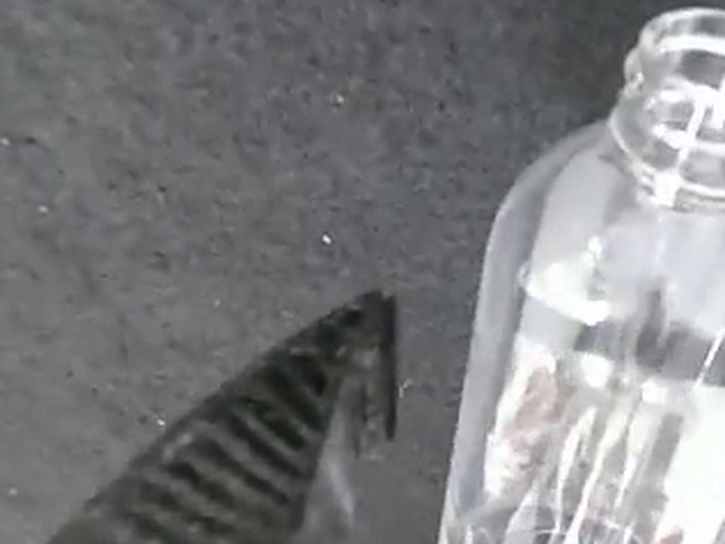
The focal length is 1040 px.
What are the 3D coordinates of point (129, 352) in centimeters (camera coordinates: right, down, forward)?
(-4.1, 1.4, 19.1)

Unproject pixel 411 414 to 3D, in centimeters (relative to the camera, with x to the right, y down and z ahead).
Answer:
(0.9, 2.5, 18.6)

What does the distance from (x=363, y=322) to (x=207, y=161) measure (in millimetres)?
44

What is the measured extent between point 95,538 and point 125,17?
7.3 cm

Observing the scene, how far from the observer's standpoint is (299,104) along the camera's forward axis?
0.145 m

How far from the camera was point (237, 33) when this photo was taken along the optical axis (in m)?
0.139

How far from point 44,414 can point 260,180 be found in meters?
0.080

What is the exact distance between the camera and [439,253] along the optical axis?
0.520 feet

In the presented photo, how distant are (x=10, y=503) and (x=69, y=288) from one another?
72mm

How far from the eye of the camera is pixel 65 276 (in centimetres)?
18.0

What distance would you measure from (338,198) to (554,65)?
4.0 centimetres

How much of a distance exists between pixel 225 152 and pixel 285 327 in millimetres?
36

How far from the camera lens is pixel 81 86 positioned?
0.497 feet

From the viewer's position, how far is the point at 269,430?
0.359 ft

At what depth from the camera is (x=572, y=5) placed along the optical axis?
12.5 cm

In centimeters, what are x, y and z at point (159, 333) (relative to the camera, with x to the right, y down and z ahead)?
(-3.5, 1.0, 18.6)

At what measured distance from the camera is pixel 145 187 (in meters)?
0.162

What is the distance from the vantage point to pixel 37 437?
0.702 ft
